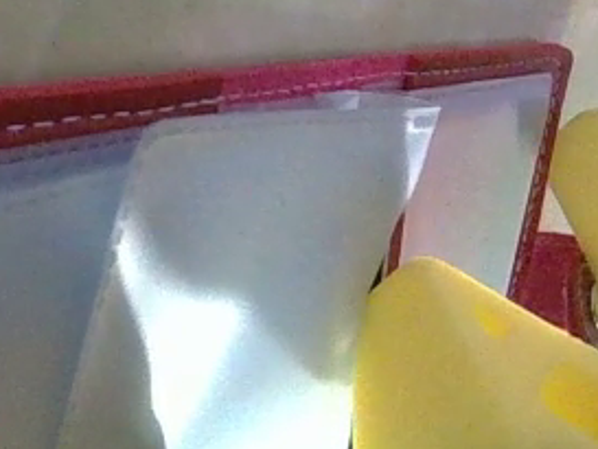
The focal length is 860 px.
> Give the depth of pixel [498, 174] relative to the camera. In m, please.
0.150 m.
> Judge whether pixel [207, 62] lies more than 0.13 m away from the camera. True or false?
False.
> What distance is pixel [231, 209] from the camera at? In m, please.
0.089 m.
> How far is pixel [259, 128] from me, looking through this camera? In m, please.
0.088 m.
> I'm checking: pixel [371, 222] further than 0.05 m from the camera? True or false?
True.
> In this picture, how far from the camera is pixel [452, 342]? In m, please.
0.106 m.
> Estimate depth: pixel [185, 432]. In m, please.
0.096 m.
> What's the distance between pixel [259, 128] and pixel [185, 432]? In m, please.
0.035 m.
